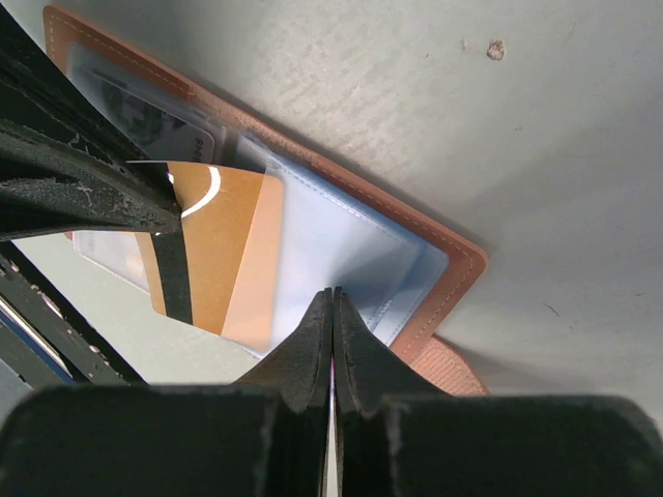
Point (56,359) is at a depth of 29.5 centimeters.
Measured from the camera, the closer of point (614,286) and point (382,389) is point (382,389).
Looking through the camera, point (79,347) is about 27.3 centimeters away.
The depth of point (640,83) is 9.2 centimeters.
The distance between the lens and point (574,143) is 10.3 centimeters.
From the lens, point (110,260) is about 19.4 centimeters away.
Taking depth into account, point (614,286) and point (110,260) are 18.8 centimeters apart.
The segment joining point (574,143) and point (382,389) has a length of 7.4 centimeters.
